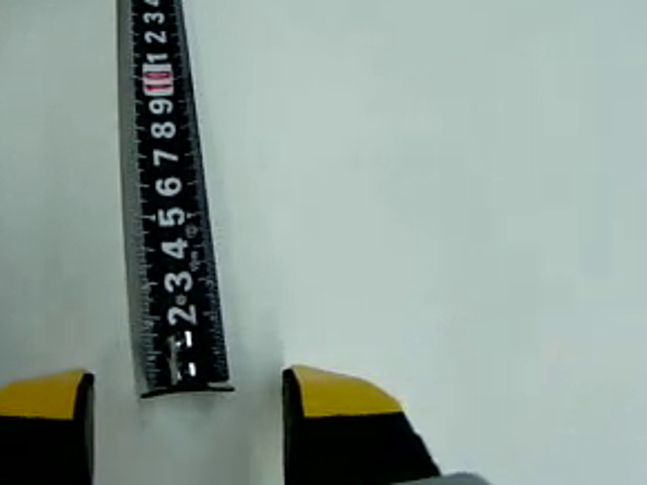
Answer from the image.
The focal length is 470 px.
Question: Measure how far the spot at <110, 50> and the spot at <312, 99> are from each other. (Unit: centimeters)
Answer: About 8.2 cm, straight-line.

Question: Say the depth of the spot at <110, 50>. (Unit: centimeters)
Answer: Close to 15.8 cm.

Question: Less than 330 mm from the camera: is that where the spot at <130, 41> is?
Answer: Yes

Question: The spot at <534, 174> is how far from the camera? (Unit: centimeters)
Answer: Depth: 19.0 cm.

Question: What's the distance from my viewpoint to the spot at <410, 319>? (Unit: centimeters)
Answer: 16.2 cm from the camera.

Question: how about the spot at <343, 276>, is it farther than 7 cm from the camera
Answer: Yes

